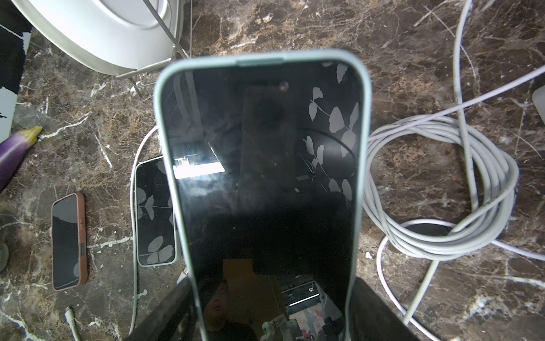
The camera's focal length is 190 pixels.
Question: Tell me the distance from the viewpoint to the point at (381, 34). Report lengths in centimetres. Leave out the unit.
Answer: 23.5

Question: Looking at this photo, what's the depth of the point at (174, 68), in centimetres? Leave out the unit.
Answer: 6.0

Question: Tell me the distance from the viewpoint to the point at (126, 199). Report lengths in centimetres. Leave out the unit.
Answer: 32.2

Question: As seen in the photo, which lies farther from the camera: the point at (60, 27) or the point at (176, 172)?
Answer: point at (60, 27)

Question: How far back from the lens is the point at (60, 98), in centimetres? Leave out the unit.
Answer: 41.1

Question: The point at (119, 314) is how far from the camera, in centimetres? Leave out the unit.
Answer: 29.4

Question: How far apart are the point at (119, 314) and the point at (176, 172) in real space, point to point, in centimetres? Leave out the unit.
Answer: 36.2

